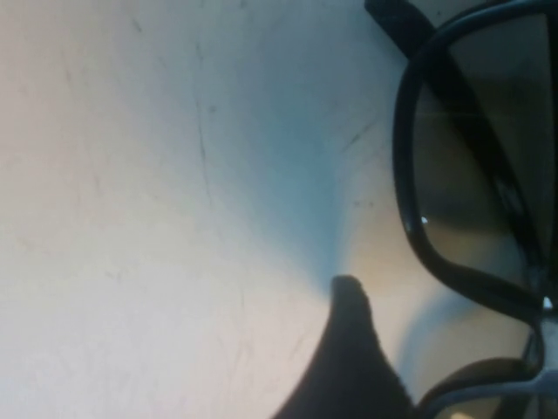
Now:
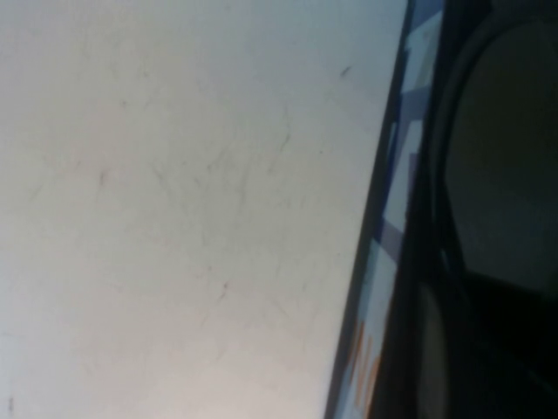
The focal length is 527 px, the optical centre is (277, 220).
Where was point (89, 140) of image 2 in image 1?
out of view
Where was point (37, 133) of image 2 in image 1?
out of view
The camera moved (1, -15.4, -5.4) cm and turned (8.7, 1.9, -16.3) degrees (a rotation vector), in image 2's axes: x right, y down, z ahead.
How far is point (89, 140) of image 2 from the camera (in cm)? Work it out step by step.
Match in image 1: out of view, so can't triangulate
Depth ≈ 15.9 cm
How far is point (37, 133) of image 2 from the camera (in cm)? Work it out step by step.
Match in image 1: out of view, so can't triangulate
Depth ≈ 15.9 cm
